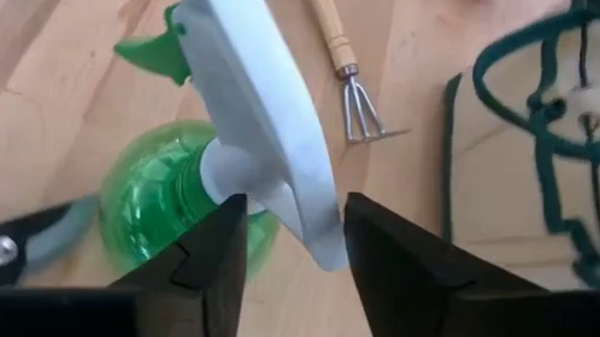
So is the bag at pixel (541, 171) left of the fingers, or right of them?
Right.
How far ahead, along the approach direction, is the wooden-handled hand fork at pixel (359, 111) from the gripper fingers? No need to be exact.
19cm.
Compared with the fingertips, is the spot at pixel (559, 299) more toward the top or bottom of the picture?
Bottom.
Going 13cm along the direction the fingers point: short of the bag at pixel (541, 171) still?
No.
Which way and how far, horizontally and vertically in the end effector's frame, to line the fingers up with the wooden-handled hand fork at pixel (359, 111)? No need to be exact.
Right 7cm / down 3cm.
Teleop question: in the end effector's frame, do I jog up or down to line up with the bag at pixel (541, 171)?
Down.
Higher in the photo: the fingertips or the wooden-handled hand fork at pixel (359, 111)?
The wooden-handled hand fork at pixel (359, 111).
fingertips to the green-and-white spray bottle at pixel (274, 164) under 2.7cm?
Yes.
